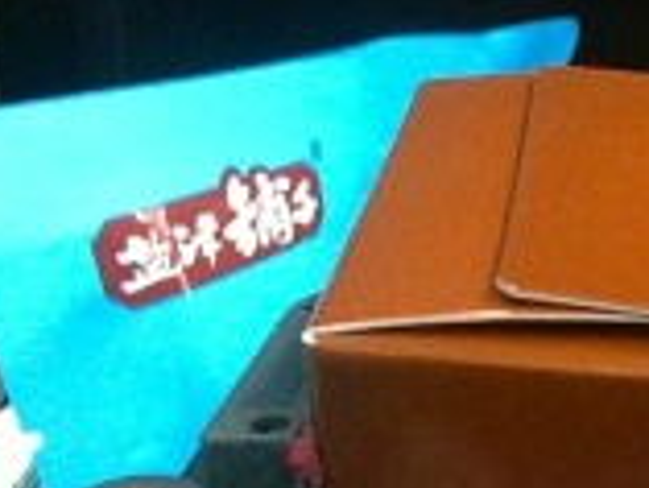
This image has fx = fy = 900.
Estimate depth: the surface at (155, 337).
It's about 12.9 cm away.
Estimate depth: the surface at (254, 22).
It's about 145.7 cm away.
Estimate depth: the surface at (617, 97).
It's about 11.4 cm away.
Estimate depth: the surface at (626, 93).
It's about 11.8 cm away.
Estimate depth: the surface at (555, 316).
It's about 6.5 cm away.
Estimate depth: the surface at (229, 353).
It's about 13.8 cm away.
